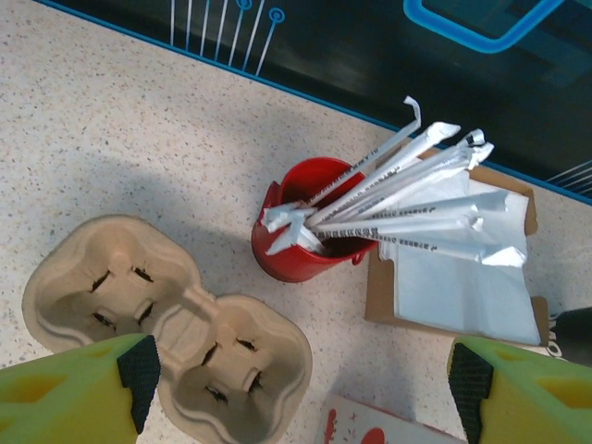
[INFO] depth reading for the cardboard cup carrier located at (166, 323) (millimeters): 263
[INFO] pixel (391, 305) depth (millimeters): 365
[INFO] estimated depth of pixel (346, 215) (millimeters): 324
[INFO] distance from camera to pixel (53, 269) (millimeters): 250
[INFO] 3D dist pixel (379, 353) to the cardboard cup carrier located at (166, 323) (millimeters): 244
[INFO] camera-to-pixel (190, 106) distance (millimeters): 417
